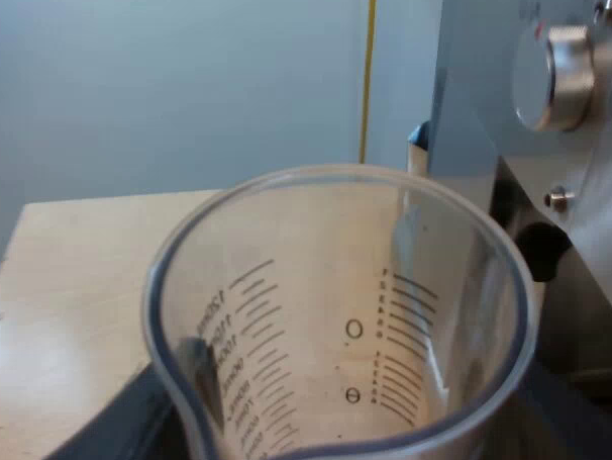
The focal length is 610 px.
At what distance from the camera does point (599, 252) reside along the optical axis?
0.214 m

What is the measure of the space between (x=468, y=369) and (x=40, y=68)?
1.132m

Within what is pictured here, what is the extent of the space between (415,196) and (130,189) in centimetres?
120.6

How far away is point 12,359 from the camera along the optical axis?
0.491 m

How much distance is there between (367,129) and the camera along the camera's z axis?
119.7 centimetres

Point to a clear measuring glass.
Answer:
(338, 319)

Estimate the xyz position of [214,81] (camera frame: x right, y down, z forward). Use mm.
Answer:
(-164, -267, 1114)

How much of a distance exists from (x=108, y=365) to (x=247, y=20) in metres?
0.731

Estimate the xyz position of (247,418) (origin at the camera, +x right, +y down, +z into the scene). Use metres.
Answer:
(-0.012, 0.040, 0.130)

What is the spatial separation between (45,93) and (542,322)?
101.4 centimetres

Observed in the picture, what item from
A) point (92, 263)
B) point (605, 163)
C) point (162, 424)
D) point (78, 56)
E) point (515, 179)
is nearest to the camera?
point (162, 424)

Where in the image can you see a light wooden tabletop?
[76,279]

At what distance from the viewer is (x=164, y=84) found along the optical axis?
3.650 feet

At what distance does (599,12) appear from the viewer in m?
0.200

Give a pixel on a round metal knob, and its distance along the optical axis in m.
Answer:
[555,77], 0.214 m

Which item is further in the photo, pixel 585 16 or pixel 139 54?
pixel 139 54

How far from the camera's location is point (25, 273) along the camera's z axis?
56.7 centimetres

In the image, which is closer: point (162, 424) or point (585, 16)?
point (162, 424)

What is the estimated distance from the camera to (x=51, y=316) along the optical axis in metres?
0.525

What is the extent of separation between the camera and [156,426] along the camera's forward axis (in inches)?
3.33
